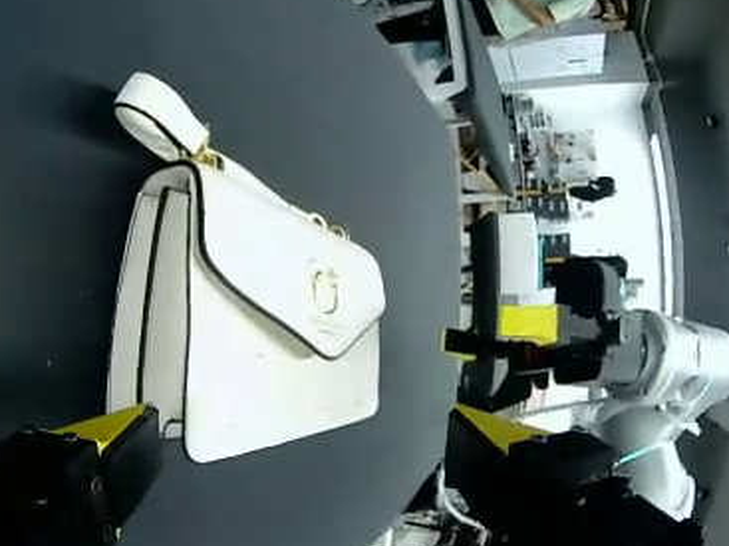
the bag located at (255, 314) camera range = 0.194m
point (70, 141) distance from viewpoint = 0.154m
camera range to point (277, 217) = 0.219m
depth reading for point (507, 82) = 4.694m
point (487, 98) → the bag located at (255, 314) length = 1.836m
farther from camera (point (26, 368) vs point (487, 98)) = point (487, 98)
